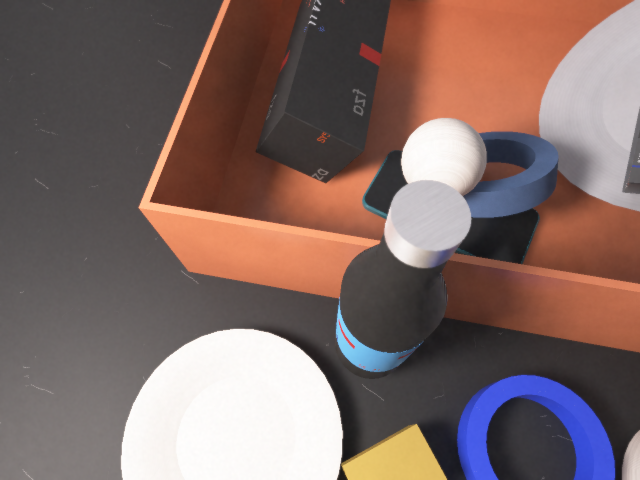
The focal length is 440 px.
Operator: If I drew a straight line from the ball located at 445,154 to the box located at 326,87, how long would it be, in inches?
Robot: 5.2
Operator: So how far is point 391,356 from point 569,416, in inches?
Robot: 6.7
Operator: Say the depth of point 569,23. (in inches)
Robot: 20.8
